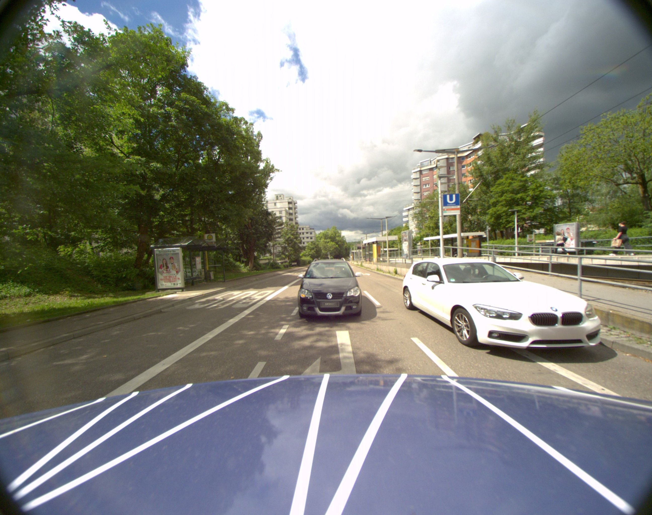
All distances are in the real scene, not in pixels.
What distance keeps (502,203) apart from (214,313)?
49.3 metres

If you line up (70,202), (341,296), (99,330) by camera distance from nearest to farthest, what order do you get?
(341,296), (99,330), (70,202)

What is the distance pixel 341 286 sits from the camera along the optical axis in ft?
19.4

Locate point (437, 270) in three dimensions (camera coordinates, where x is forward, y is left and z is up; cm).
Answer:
(505, -244, -24)

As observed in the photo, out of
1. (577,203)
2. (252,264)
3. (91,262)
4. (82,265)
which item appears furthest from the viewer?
(577,203)

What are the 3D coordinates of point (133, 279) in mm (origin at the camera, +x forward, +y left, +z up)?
(13261, 11195, -1112)

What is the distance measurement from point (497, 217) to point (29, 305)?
58.1 meters

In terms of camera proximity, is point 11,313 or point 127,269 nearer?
point 11,313

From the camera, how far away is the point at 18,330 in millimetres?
5651

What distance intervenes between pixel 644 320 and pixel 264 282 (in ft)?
55.9

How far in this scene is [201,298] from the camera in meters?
9.85

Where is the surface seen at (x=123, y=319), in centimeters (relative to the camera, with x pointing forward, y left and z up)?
(666, 593, -173)

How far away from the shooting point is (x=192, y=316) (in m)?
7.18

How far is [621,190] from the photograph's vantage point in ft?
94.1

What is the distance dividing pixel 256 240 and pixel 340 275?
27.2 meters

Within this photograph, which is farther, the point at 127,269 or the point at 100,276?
the point at 127,269

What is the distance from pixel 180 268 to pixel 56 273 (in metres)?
6.56

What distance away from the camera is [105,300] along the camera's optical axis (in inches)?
434

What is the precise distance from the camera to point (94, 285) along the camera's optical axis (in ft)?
41.3

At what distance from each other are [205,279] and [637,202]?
45.8 m

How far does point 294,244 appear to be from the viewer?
160ft

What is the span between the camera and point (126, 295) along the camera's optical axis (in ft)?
40.8
